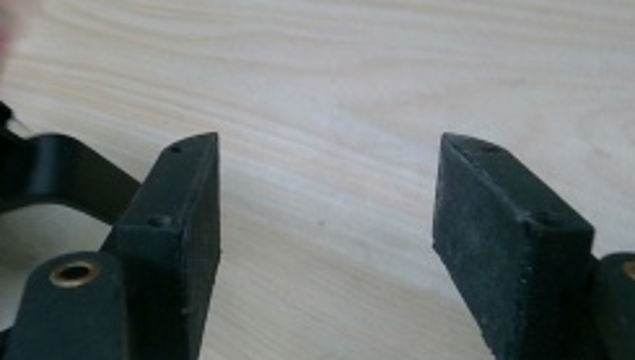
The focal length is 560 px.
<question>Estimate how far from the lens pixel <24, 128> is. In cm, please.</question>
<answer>From where the picture was taken, pixel <24, 128> is about 25.6 cm away.</answer>
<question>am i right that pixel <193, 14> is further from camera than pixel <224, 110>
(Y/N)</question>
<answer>Y.</answer>
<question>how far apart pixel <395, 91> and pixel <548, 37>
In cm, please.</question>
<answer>As the crow flies, pixel <395, 91> to pixel <548, 37> is 5.5 cm.</answer>
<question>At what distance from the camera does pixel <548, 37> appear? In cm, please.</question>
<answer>From the viewpoint of this photo, pixel <548, 37> is 19.6 cm away.</answer>
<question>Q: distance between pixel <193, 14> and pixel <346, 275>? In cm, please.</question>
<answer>The actual distance between pixel <193, 14> and pixel <346, 275> is close to 15.3 cm.</answer>
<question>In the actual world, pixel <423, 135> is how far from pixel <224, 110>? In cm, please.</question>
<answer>The vector from pixel <423, 135> to pixel <224, 110> has a length of 8.2 cm.</answer>
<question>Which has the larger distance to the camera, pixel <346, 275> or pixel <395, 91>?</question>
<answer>Between pixel <395, 91> and pixel <346, 275>, the one that lies farther from the camera is pixel <395, 91>.</answer>
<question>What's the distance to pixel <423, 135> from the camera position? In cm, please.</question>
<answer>The distance between the lens and pixel <423, 135> is 19.2 cm.</answer>
